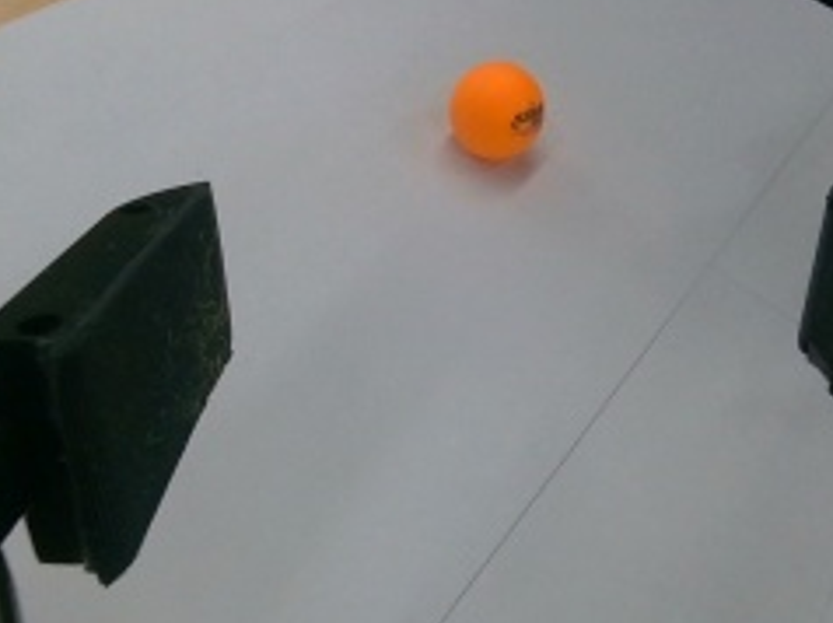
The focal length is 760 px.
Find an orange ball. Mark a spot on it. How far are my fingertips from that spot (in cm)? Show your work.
Where the fingertips would meet: at (502, 261), depth ≈ 10.8 cm
Orange ball: at (498, 106), depth ≈ 30.2 cm
Forward = object depth - fingertip depth = 30.2 - 10.8 = 19.4 cm
Right of the fingertips ≈ 0.7 cm
Down from the fingertips ≈ -7.0 cm
Distance = sqrt(forward^2 + right^2 + down^2) = sqrt(19.4^2 + 0.7^2 + (-7.0)^2) = 20.6 cm
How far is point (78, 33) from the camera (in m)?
0.33
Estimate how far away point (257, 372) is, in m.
0.25
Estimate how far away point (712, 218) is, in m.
0.34
